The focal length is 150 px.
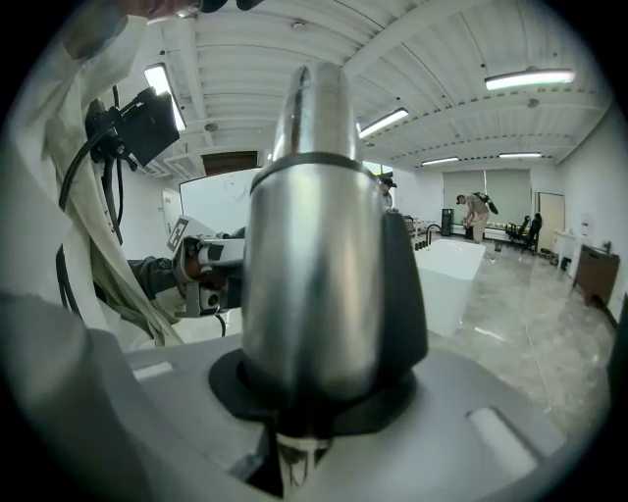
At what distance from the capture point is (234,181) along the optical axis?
4.775ft

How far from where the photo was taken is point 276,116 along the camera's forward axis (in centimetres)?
186.6

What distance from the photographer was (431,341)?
2.886ft

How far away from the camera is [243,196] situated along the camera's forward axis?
1.503 metres
